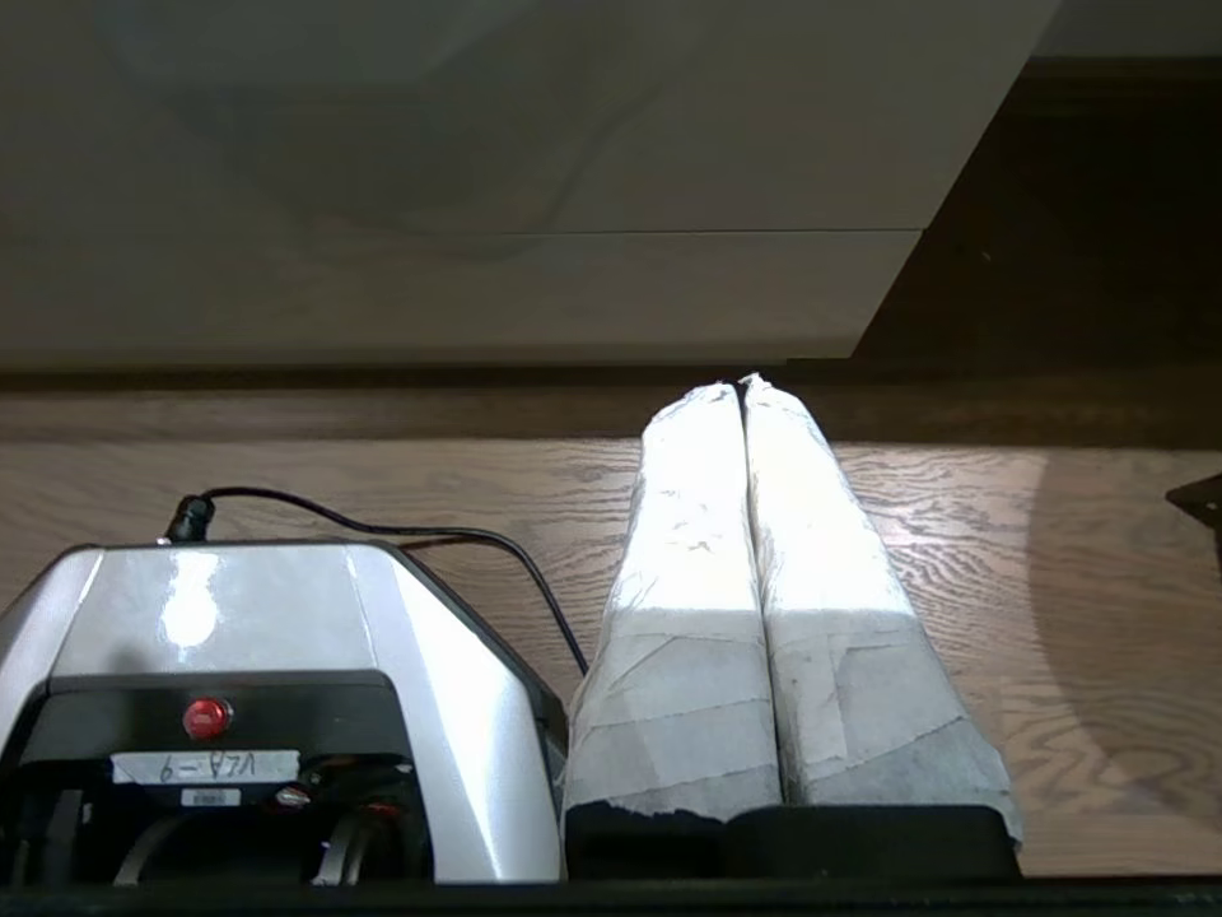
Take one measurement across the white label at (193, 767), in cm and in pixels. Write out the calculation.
Physical size ~ 13.1 cm
Endpoints: (112, 769), (298, 766)
Apparent size = sqrt((298 - 112)**2 + (769 - 766)**2) = 186 px
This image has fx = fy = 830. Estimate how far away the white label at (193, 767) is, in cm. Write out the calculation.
Depth = focal length * physical size / apparent size = 830 * 13.1 / 186 = 58.5 cm
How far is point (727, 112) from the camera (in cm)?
45.8
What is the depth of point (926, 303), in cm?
89.7
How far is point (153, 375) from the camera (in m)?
0.856
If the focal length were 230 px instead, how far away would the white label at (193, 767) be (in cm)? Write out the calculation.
Depth = focal length * physical size / apparent size = 230 * 13.1 / 186 = 16.2 cm
